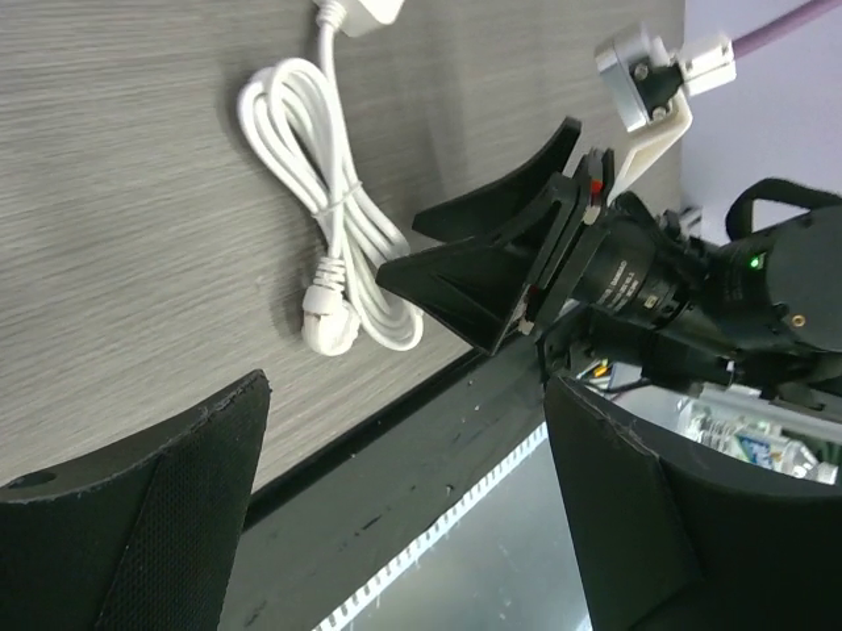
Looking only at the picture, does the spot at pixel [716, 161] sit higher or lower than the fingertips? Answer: higher
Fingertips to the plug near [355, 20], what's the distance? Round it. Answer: 9 in
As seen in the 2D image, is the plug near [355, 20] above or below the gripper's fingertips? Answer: above
